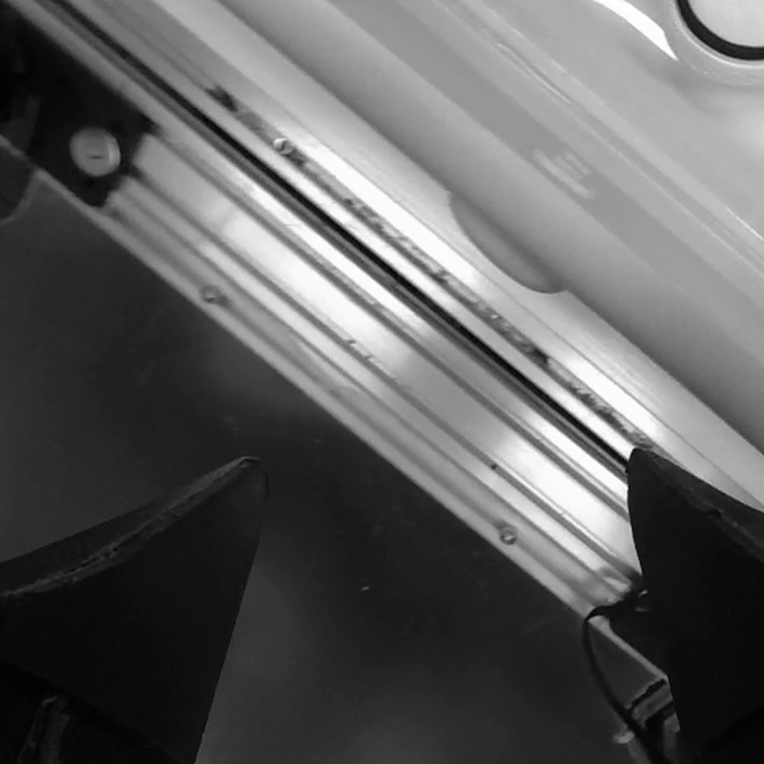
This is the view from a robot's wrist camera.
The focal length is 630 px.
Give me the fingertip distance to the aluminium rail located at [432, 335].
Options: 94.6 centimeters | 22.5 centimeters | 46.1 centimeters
22.5 centimeters
